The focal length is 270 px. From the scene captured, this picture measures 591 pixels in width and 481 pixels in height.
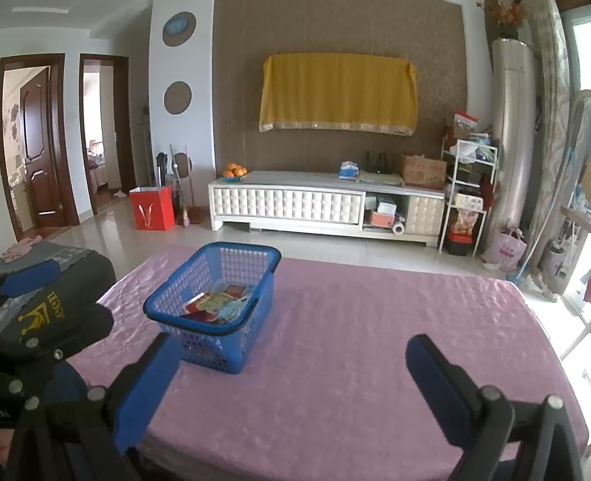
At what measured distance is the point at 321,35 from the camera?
1662mm

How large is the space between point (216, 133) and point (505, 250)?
8.043 feet

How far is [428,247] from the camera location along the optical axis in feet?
6.092

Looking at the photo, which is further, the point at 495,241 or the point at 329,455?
the point at 495,241

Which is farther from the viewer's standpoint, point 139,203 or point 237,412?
point 139,203

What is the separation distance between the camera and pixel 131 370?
0.074m

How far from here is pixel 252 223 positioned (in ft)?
6.655

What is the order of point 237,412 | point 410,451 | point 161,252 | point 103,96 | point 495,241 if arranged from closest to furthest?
point 410,451 → point 237,412 → point 161,252 → point 495,241 → point 103,96

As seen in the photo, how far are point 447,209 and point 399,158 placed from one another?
53.1cm

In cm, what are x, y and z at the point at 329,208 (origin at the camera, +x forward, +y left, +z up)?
(187.8, -23.9, 22.2)

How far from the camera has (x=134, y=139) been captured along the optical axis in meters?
3.061

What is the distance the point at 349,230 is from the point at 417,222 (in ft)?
1.646

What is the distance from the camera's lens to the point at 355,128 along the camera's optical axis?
6.131ft

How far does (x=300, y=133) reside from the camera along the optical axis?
2.023 m

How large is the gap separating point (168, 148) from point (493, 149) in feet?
8.687

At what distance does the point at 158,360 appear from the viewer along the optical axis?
0.085 metres

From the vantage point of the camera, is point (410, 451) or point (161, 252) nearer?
point (410, 451)

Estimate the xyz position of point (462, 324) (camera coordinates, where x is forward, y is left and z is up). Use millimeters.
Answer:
(508, -380, -183)

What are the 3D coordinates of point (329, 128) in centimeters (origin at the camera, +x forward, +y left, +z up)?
(191.1, -25.5, 84.4)

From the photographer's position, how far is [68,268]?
71.9cm

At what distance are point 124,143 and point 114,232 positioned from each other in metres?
1.738

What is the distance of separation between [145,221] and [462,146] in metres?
2.527

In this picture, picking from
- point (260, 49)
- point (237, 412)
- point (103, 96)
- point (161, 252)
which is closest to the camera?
point (237, 412)
